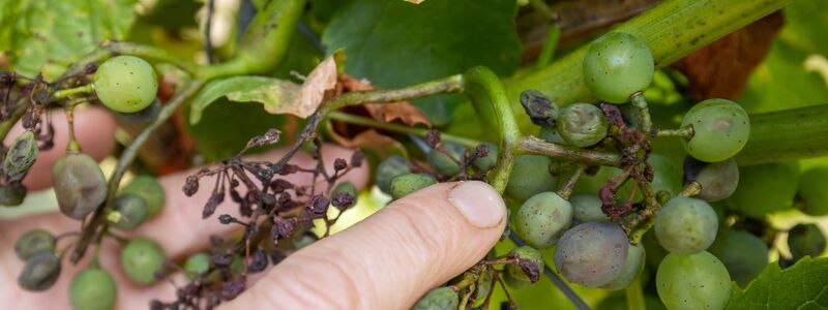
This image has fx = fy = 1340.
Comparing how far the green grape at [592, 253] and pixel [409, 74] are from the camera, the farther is pixel [409, 74].
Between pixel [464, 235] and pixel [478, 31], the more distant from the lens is pixel [478, 31].
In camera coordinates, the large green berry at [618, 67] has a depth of 26.1 centimeters.
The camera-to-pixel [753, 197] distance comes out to 34.1 centimeters.
